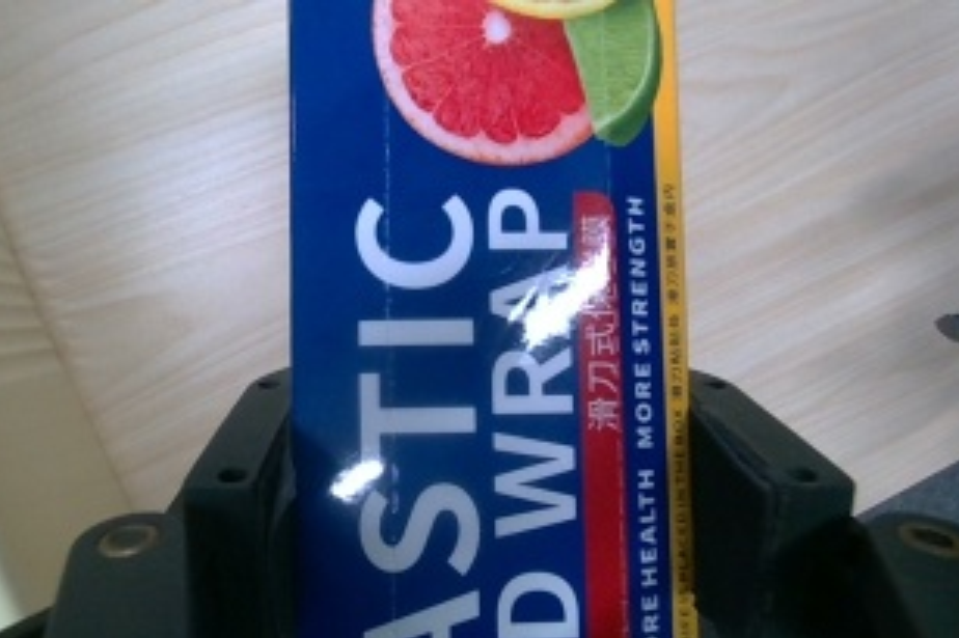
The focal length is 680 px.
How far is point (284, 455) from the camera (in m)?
0.083
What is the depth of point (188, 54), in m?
0.286
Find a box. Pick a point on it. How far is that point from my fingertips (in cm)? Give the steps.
Where the fingertips would meet: pixel (475, 418), depth ≈ 11.4 cm
Box: pixel (481, 387), depth ≈ 8.6 cm
Forward = object depth − fingertip depth = 8.6 − 11.4 = -2.8 cm
Right of the fingertips ≈ -0.2 cm
Down from the fingertips ≈ -0.6 cm
Straight-line distance = √(forward² + right² + down²) = √((-2.8)² + (-0.2)² + (-0.6)²) = 2.9 cm
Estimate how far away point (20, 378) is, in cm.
23.8
